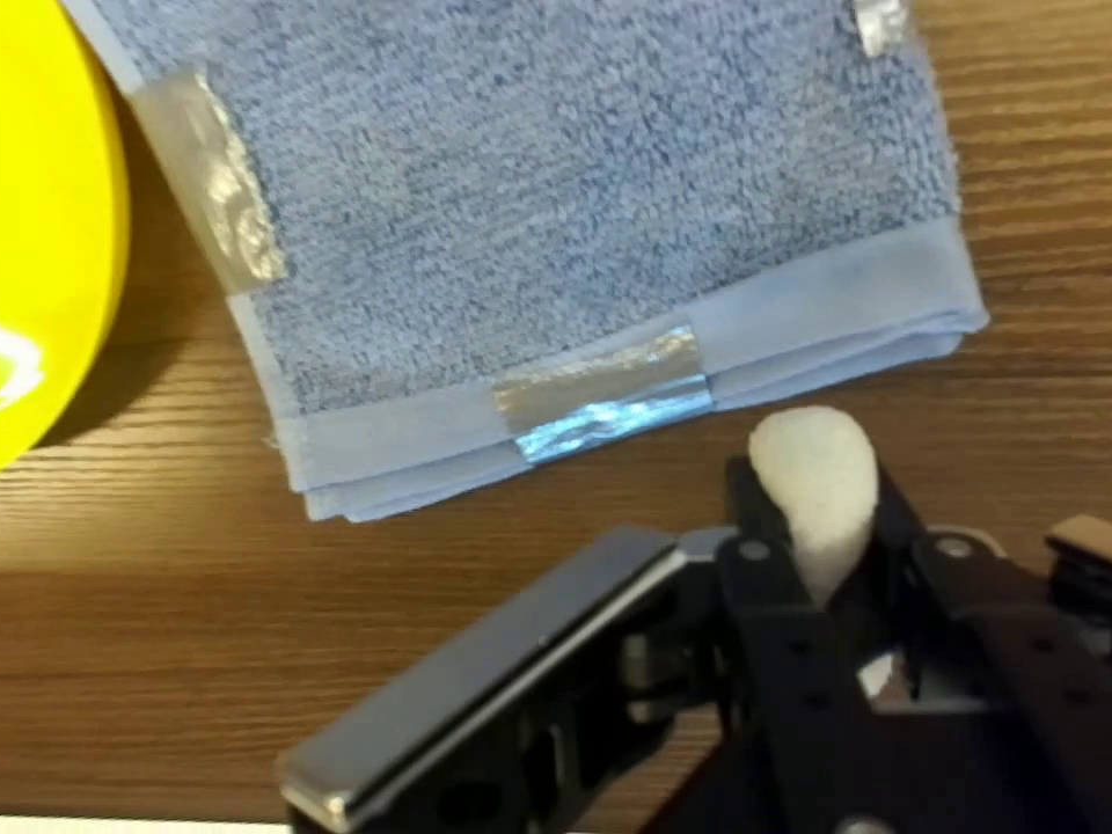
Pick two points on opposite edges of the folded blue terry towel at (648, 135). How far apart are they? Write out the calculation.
Actual span ≈ 16.8 cm
Edges: (211, 263), (927, 55)
Span in pixels = √((927 - 211)² + (263 - 55)²) = 746 px
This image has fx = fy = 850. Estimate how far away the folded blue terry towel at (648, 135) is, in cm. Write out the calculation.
Distance from the camera = focal length × actual span / span in pixels = 850 × 16.8 / 746 = 19.1 cm
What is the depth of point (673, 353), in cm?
20.3
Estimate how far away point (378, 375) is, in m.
0.209
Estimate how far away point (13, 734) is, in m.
0.273
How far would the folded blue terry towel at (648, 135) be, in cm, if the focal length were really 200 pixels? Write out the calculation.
Distance from the camera = focal length × actual span / span in pixels = 200 × 16.8 / 746 = 4.5 cm
